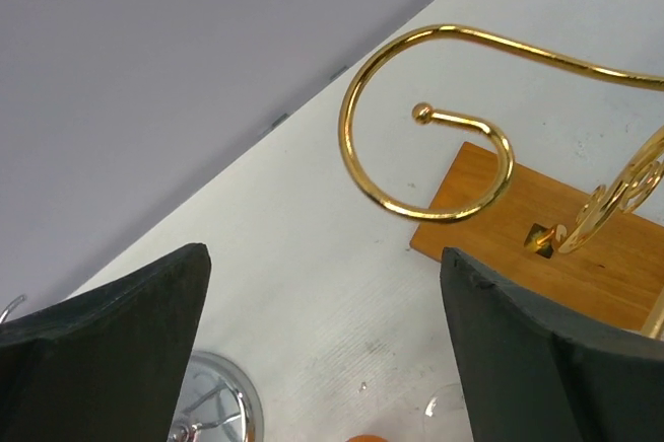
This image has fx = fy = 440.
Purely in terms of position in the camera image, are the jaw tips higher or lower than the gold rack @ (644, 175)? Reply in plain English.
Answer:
In the camera image, the jaw tips appear lower than the gold rack @ (644, 175).
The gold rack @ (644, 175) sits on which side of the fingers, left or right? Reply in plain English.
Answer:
Pretty sure it's right.
